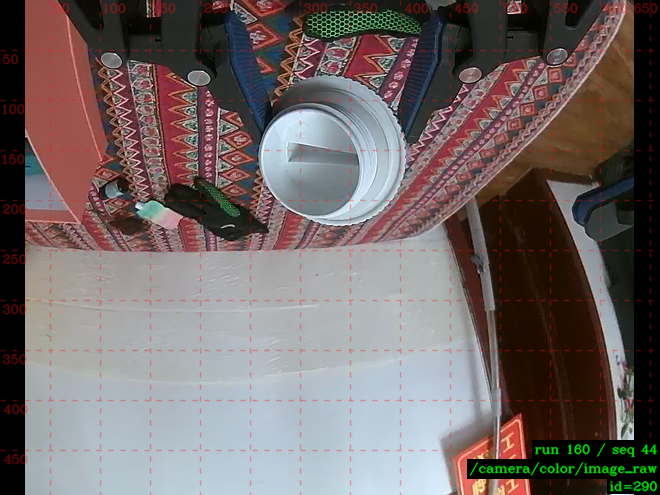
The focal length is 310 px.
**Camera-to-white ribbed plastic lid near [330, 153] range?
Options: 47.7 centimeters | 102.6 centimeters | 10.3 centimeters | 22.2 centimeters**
10.3 centimeters

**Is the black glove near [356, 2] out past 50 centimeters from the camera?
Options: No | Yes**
No

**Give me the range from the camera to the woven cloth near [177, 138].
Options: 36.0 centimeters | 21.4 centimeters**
36.0 centimeters

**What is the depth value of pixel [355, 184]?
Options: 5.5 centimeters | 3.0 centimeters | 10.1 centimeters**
10.1 centimeters

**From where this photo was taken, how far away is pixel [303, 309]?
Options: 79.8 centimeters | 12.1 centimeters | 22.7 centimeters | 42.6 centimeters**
79.8 centimeters

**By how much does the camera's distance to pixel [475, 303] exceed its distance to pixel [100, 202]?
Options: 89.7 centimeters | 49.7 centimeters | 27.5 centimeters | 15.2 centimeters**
49.7 centimeters

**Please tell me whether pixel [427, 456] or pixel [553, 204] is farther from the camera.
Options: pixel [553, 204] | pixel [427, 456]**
pixel [553, 204]

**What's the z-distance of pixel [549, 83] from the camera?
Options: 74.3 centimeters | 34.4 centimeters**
34.4 centimeters

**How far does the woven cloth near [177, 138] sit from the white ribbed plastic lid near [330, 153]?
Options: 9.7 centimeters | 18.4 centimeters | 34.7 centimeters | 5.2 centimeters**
34.7 centimeters

